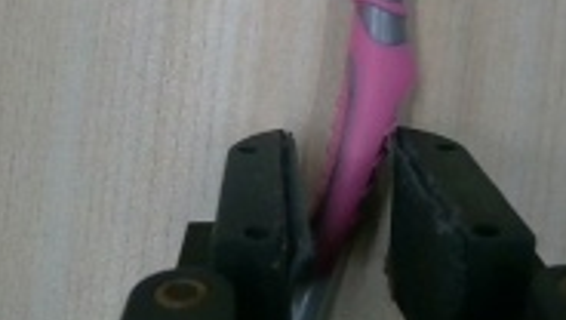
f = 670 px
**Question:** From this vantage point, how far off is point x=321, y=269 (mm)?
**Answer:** Approx. 102 millimetres.

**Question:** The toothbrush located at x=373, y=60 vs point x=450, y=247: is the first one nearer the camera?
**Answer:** No.

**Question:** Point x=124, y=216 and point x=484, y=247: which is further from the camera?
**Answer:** Point x=124, y=216.

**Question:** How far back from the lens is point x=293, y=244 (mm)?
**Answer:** Approx. 76 millimetres.

